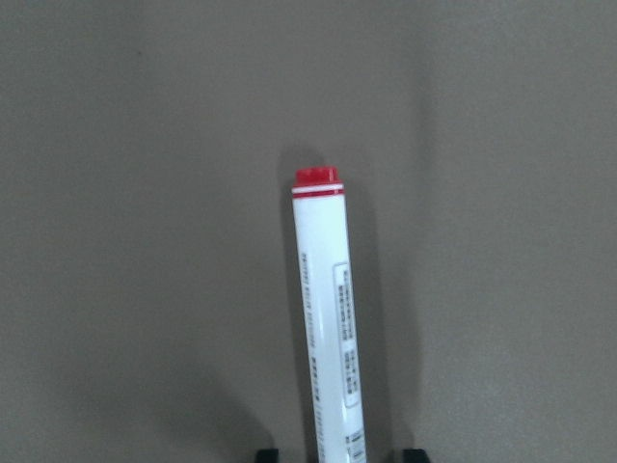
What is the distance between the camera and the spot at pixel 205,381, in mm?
147 millimetres
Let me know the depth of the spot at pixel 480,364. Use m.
0.147 metres
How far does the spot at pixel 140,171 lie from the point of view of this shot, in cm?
13.9 centimetres
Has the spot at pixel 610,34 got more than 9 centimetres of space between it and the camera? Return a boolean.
true
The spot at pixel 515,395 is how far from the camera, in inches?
5.8 inches
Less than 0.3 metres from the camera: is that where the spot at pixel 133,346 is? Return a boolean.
true
